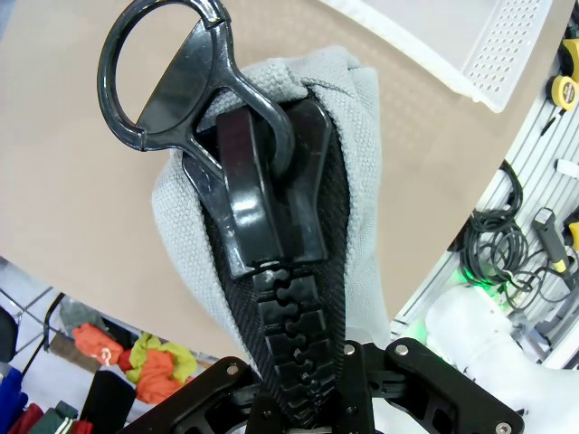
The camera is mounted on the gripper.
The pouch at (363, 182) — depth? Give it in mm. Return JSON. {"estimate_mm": 77}
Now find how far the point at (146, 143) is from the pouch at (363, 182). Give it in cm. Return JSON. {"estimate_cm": 5.3}
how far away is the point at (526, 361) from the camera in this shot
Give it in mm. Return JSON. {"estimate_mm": 393}
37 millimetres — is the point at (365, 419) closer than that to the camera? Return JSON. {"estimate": false}
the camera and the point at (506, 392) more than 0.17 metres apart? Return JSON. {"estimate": true}
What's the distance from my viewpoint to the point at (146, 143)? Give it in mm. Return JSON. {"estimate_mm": 73}
